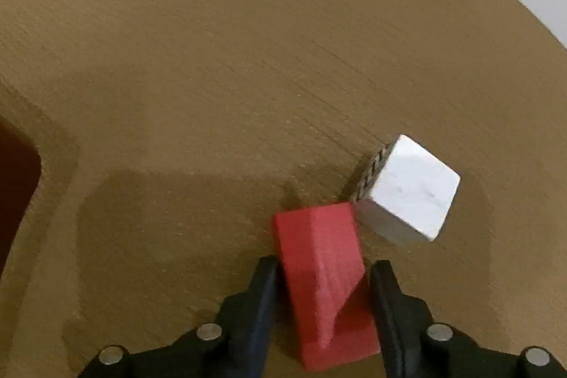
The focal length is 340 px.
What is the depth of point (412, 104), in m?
0.16
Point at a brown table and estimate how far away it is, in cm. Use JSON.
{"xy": [219, 32], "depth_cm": 14.4}
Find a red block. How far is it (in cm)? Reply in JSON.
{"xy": [322, 282], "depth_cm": 11.1}
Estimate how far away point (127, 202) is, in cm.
11.5
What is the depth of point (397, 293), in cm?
9.7
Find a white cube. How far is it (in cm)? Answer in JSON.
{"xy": [412, 190], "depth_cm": 11.8}
